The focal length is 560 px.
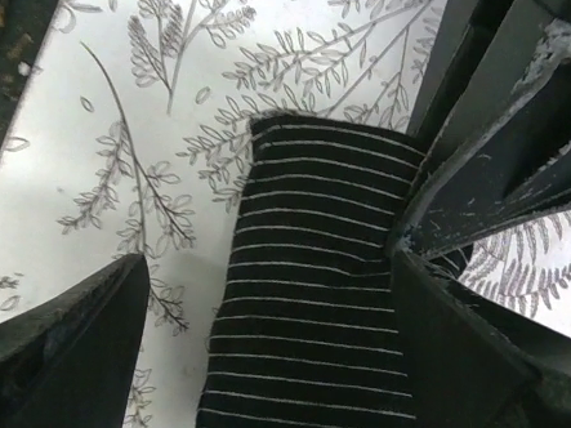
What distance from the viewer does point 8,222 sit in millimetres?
147

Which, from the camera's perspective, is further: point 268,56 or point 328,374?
point 268,56

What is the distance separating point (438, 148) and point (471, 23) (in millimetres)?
32

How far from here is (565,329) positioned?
0.244 meters

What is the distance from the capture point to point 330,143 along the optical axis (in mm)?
163

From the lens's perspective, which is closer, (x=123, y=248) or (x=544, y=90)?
(x=544, y=90)

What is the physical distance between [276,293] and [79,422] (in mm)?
71

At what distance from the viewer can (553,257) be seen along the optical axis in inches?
9.31

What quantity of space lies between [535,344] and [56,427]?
75 mm

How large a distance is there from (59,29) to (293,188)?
0.257ft

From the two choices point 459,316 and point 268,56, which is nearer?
point 459,316

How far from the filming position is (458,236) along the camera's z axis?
160mm

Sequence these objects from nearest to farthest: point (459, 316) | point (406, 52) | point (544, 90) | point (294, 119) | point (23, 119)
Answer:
1. point (459, 316)
2. point (544, 90)
3. point (23, 119)
4. point (294, 119)
5. point (406, 52)

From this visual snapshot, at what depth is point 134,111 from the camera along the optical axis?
0.159m

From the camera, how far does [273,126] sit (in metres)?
0.171

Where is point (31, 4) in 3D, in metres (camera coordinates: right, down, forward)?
(-0.068, -0.056, 0.145)

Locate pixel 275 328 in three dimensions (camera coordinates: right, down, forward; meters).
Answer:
(-0.003, 0.032, 0.157)

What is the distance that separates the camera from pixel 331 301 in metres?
0.156

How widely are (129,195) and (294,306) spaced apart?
0.057 m

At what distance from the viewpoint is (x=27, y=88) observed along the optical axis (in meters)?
0.147

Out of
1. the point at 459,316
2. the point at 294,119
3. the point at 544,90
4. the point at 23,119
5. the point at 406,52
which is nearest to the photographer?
the point at 459,316

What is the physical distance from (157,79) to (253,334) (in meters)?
0.078

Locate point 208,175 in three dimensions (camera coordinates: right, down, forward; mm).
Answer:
(-24, -12, 170)
